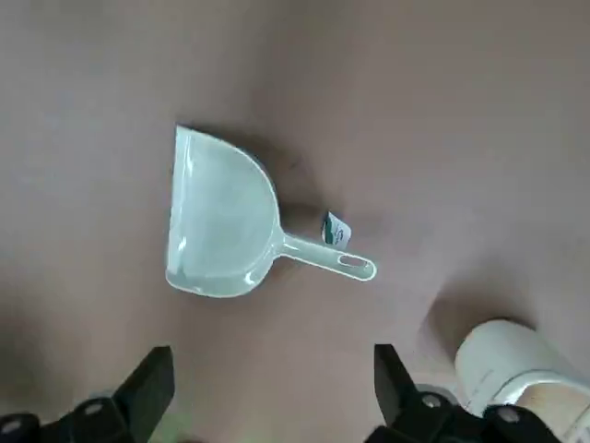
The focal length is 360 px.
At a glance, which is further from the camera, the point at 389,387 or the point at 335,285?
the point at 335,285

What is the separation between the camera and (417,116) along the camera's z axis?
45.4cm

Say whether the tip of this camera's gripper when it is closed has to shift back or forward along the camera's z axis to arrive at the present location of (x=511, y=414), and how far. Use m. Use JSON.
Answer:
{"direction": "back", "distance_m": 0.067}

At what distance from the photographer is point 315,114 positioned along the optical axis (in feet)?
1.525

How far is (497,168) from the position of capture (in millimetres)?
464

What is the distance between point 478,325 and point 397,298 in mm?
130

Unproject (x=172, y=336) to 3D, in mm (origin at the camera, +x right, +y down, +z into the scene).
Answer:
(-205, 188, 591)

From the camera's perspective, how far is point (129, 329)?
1.952ft

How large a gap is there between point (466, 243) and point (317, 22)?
0.351 meters

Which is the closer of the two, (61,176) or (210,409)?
(61,176)

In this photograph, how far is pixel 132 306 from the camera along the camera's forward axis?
0.581 m

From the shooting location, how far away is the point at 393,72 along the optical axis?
440mm

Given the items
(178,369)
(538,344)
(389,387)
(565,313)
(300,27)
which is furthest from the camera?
(178,369)

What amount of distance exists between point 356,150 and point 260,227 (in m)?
0.170

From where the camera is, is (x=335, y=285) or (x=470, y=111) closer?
(x=470, y=111)

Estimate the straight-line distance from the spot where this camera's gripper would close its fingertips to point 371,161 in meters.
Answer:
0.366

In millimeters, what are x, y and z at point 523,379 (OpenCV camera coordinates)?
(265, 183, 413)

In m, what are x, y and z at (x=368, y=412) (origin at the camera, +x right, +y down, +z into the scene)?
(0.122, 0.321, 0.603)

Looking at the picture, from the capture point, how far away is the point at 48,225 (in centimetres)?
54.8

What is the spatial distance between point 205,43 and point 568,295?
0.608 metres

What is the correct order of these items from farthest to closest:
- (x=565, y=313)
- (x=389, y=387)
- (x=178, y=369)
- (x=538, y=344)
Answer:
1. (x=178, y=369)
2. (x=565, y=313)
3. (x=538, y=344)
4. (x=389, y=387)

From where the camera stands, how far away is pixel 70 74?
47.5 centimetres

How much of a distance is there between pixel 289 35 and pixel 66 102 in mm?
318

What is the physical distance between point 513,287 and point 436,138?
24.7cm

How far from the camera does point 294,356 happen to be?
582 mm

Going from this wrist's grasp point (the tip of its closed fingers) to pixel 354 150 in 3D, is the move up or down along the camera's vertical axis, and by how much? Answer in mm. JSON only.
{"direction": "up", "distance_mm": 151}

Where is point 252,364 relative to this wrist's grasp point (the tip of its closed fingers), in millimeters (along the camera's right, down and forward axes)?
(-65, 180, 438)
